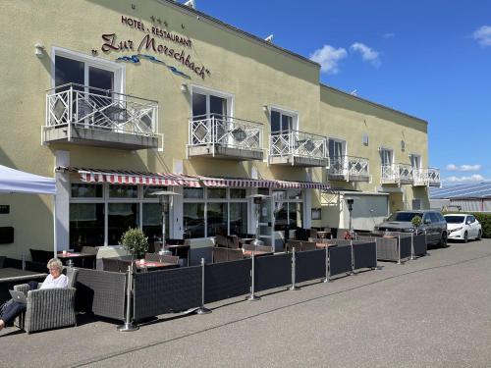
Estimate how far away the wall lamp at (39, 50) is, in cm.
1122.7
